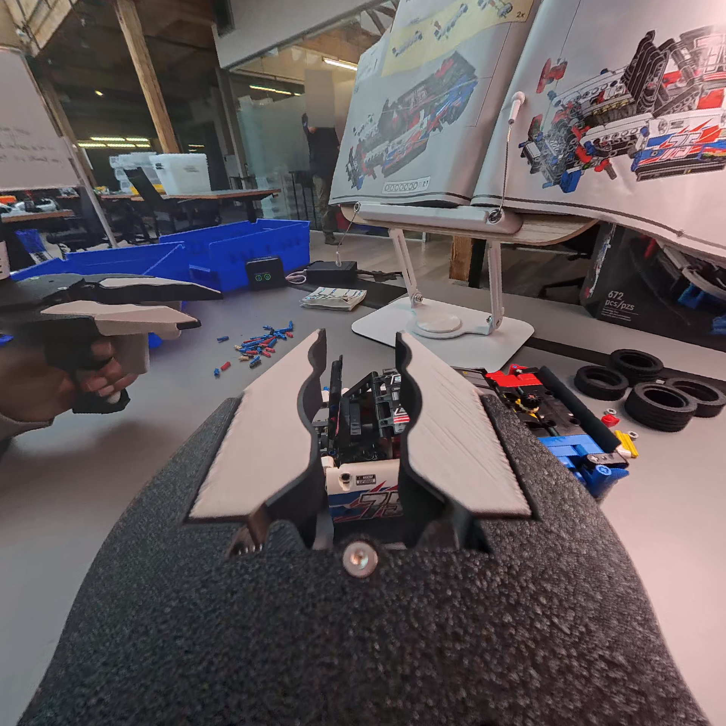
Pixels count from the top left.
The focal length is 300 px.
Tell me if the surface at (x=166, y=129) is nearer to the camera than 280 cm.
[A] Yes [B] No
B
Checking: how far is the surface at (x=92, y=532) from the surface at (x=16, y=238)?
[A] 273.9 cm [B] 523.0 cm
A
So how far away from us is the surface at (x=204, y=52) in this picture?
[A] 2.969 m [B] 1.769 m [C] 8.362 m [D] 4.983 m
D
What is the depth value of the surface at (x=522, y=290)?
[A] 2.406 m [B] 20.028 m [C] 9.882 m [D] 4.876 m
A
